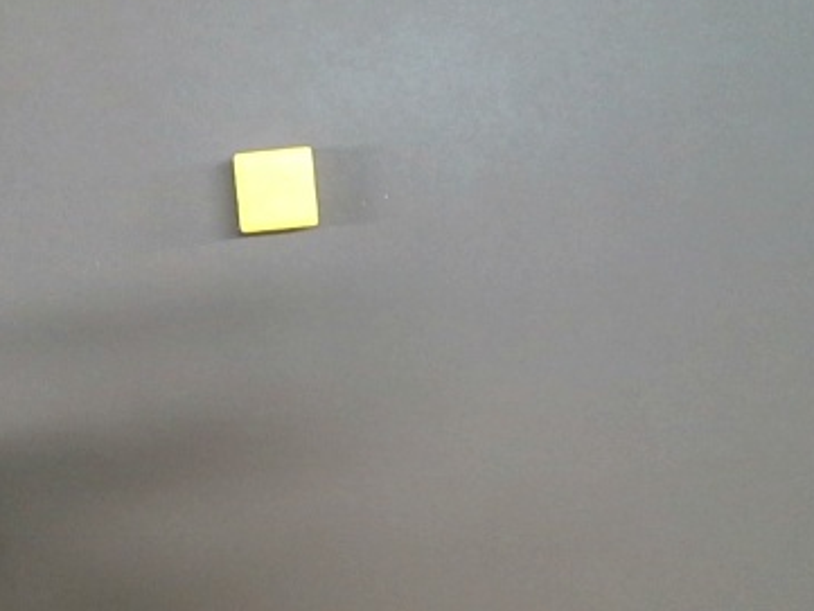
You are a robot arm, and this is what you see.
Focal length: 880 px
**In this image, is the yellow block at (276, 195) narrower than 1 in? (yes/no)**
No.

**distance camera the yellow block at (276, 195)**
566 mm or so.

